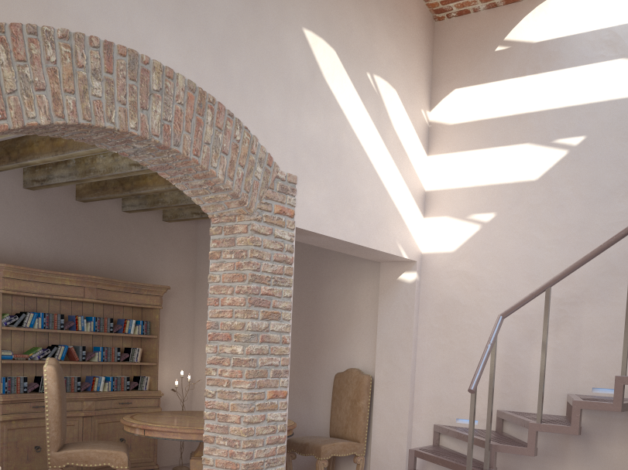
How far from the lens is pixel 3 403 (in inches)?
231

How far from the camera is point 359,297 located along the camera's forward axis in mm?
6878

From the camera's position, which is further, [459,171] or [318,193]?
[459,171]

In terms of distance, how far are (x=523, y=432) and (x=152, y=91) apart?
3875mm

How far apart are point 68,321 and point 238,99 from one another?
3180mm

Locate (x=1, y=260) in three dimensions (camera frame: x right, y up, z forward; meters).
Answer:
(-2.74, -0.24, 6.39)

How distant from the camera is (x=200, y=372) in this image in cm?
801

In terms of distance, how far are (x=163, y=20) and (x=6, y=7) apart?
932 mm

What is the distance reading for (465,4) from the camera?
6.61m

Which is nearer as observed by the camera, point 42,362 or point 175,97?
point 175,97

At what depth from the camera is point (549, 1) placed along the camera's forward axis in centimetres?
626

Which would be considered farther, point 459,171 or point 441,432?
point 459,171

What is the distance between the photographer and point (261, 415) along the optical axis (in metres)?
4.60

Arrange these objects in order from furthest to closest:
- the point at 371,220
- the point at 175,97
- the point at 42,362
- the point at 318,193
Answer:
the point at 42,362, the point at 371,220, the point at 318,193, the point at 175,97

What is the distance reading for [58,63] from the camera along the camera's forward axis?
12.0ft

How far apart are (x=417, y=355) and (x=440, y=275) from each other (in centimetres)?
76

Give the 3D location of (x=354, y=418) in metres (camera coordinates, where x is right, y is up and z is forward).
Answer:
(0.38, -1.71, 6.45)

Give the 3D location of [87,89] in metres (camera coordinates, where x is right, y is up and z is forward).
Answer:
(-1.11, 0.68, 3.76)

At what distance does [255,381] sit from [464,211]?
2732mm

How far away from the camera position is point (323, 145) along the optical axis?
5.38 meters

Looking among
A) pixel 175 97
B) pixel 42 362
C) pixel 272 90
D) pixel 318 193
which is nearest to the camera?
pixel 175 97

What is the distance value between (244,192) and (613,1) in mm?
3405

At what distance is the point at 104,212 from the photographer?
7325 millimetres
